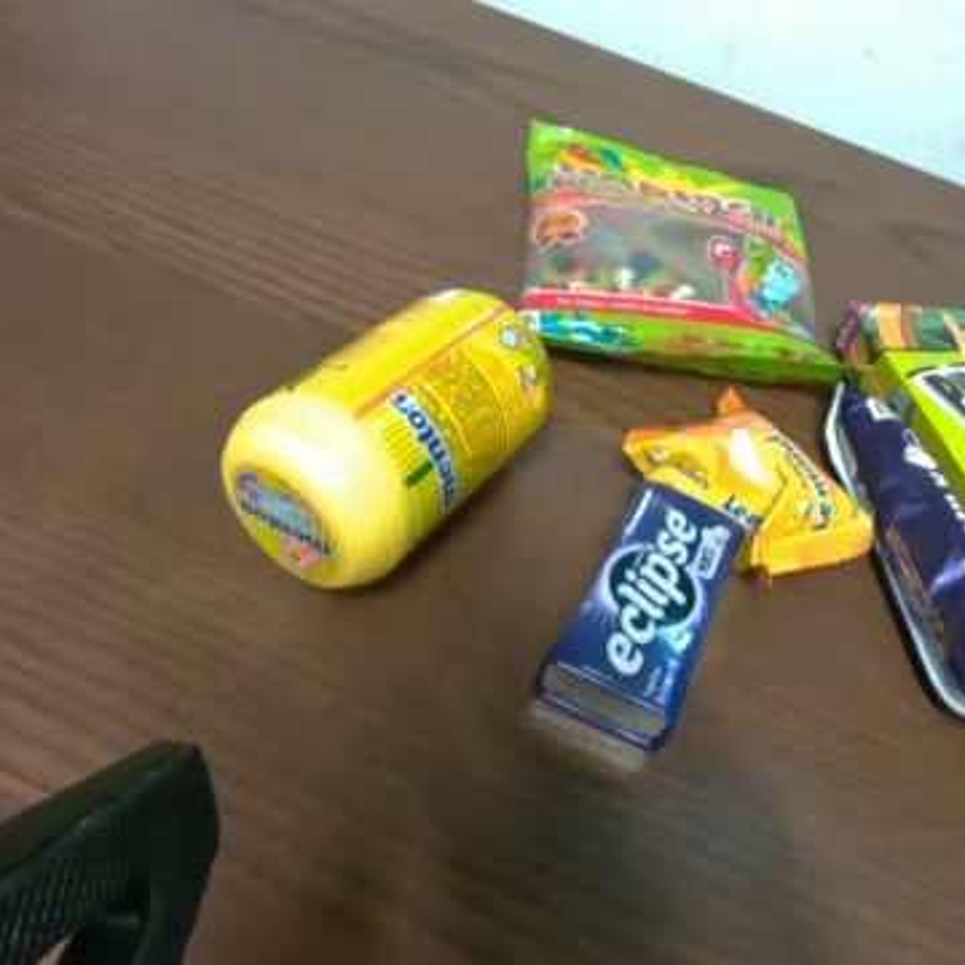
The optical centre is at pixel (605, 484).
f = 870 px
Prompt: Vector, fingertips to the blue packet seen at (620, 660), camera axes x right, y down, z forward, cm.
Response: (0.5, 1.4, 14.1)

